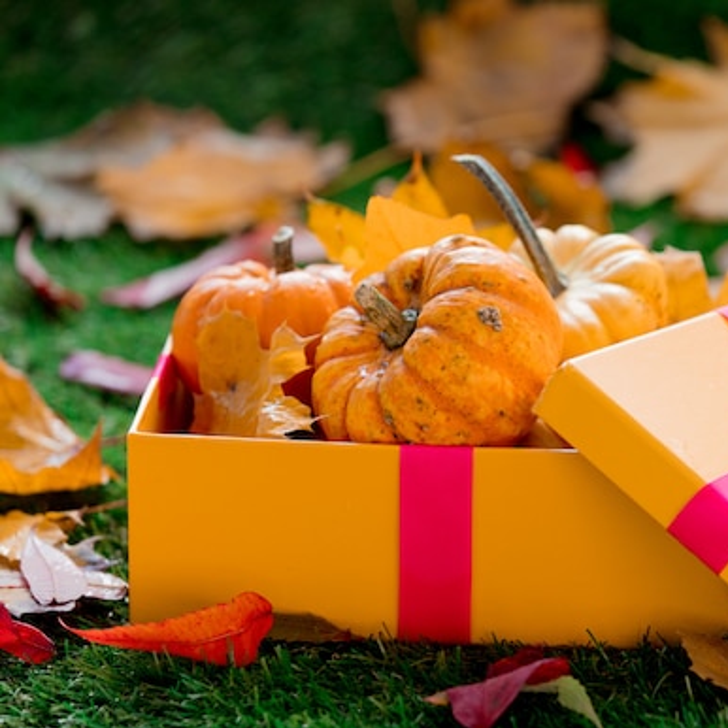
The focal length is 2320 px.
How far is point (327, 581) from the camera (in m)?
0.769
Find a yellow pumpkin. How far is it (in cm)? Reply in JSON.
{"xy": [438, 349], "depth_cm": 76.0}
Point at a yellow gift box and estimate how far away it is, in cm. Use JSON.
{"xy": [404, 538], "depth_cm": 76.1}
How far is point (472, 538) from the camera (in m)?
0.762
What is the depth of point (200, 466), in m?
0.756
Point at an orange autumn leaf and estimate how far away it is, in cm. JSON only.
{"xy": [217, 183], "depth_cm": 118.4}
